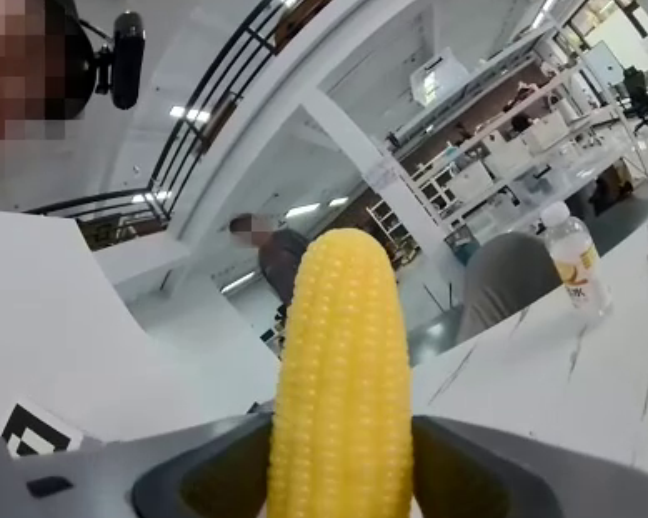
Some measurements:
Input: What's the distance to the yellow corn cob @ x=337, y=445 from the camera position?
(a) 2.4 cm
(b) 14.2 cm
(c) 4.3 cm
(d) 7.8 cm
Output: d
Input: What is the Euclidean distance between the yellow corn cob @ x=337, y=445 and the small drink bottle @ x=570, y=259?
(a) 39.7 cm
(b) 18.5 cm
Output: a
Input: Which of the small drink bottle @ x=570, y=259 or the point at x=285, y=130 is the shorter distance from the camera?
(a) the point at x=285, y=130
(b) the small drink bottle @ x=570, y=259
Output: b
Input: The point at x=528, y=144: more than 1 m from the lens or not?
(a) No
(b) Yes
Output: b
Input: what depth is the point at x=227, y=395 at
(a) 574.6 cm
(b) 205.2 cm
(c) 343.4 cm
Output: c
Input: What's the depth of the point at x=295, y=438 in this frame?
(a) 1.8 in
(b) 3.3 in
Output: b
